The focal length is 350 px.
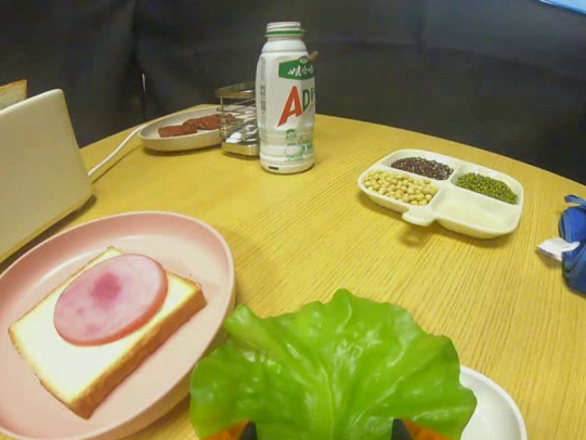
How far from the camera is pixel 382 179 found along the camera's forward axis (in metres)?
0.350

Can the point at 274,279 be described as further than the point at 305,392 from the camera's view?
Yes

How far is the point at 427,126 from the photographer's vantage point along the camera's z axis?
62.3 cm

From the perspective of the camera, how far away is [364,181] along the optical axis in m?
0.350

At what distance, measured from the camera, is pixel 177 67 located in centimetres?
90.3

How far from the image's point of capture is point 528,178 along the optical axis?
1.307 feet

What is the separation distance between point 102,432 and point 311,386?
0.327ft

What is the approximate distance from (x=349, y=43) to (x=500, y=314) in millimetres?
644

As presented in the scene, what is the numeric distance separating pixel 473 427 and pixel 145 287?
0.680 ft

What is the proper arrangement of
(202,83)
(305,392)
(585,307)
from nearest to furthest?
1. (305,392)
2. (585,307)
3. (202,83)

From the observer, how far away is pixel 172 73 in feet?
3.031

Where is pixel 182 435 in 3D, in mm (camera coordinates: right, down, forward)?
(-61, 121, 143)

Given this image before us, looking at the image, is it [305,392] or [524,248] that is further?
[524,248]

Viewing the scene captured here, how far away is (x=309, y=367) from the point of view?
0.474 ft

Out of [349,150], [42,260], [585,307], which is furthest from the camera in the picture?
[349,150]

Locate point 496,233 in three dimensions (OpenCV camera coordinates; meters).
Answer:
(0.168, 0.006, 0.262)

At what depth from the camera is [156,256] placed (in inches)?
10.45

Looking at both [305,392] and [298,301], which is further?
[298,301]

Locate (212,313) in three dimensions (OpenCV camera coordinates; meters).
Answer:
(-0.050, 0.064, 0.207)

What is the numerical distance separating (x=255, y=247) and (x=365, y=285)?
9.9cm

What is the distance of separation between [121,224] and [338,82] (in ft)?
1.865

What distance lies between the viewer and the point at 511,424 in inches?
4.60

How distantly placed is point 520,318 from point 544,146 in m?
0.481
